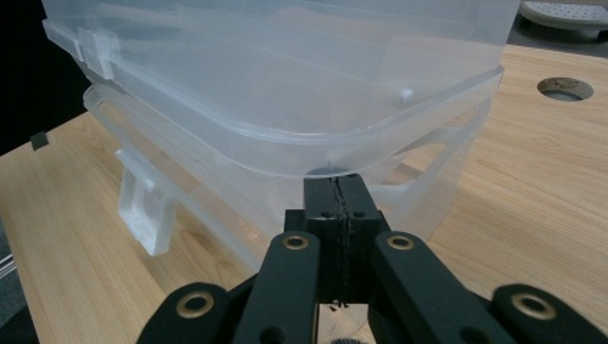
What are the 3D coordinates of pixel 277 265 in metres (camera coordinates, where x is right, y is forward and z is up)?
(-0.005, 0.065, -0.020)

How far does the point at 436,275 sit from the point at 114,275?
0.954ft

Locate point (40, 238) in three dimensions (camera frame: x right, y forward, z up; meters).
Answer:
(-0.270, 0.317, -0.069)

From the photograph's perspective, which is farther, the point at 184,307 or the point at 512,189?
the point at 512,189

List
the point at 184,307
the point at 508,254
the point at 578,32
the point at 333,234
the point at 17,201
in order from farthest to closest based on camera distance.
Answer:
the point at 578,32, the point at 17,201, the point at 508,254, the point at 333,234, the point at 184,307

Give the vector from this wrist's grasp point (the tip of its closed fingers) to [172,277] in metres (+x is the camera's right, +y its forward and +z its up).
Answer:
(-0.117, 0.146, -0.081)

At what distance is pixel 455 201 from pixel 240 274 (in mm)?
189

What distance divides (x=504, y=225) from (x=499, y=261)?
3.3cm

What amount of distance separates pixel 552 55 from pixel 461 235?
314mm

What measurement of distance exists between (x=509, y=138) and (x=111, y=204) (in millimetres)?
418

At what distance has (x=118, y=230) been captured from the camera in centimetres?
30.7

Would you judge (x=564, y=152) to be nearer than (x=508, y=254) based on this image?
No

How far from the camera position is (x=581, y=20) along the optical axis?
4.488 ft

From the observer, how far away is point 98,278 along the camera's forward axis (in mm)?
269

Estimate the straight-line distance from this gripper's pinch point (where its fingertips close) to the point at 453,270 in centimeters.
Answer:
16.3

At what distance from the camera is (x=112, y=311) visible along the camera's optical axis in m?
0.245

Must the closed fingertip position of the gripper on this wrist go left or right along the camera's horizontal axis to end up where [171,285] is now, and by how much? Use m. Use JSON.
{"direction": "left", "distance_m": 0.116}

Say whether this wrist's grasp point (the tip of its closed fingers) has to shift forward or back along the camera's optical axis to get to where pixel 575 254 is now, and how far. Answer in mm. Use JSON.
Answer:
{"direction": "forward", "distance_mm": 105}

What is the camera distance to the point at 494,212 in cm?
25.1

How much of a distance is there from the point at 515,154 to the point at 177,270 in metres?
0.323

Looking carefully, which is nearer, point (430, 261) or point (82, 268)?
point (430, 261)

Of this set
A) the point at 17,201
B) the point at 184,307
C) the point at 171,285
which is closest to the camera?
the point at 184,307

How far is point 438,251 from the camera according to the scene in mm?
236

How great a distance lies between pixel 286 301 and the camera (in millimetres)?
55

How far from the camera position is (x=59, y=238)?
0.313 m

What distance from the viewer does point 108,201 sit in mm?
340

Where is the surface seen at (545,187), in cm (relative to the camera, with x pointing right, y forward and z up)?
(20.3, 25.9, -1.3)
